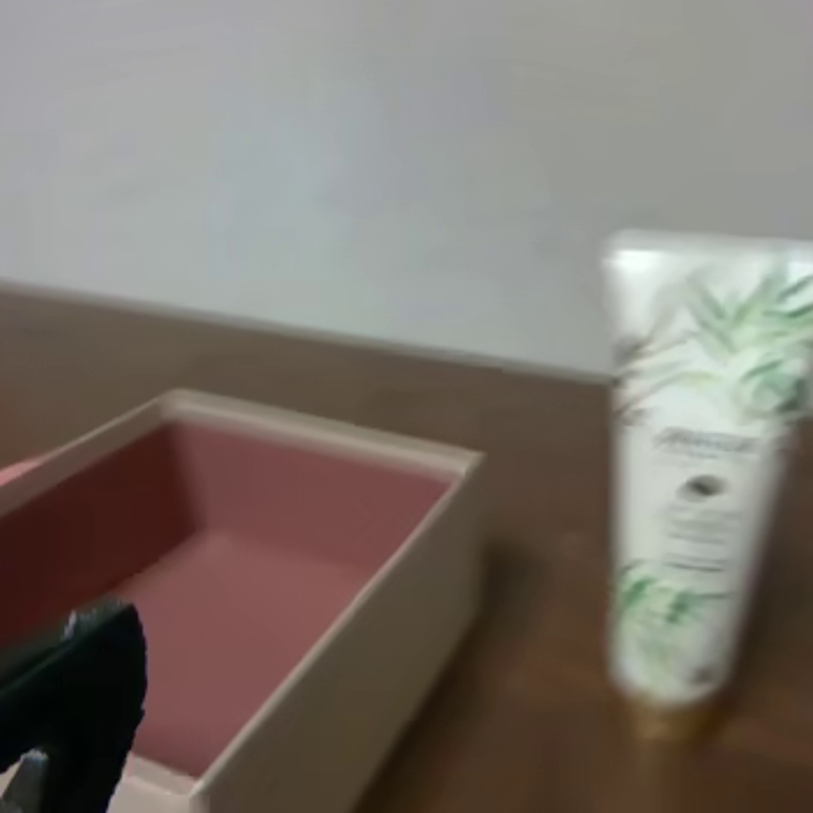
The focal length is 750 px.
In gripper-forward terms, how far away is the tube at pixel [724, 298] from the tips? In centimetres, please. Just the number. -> 16.5
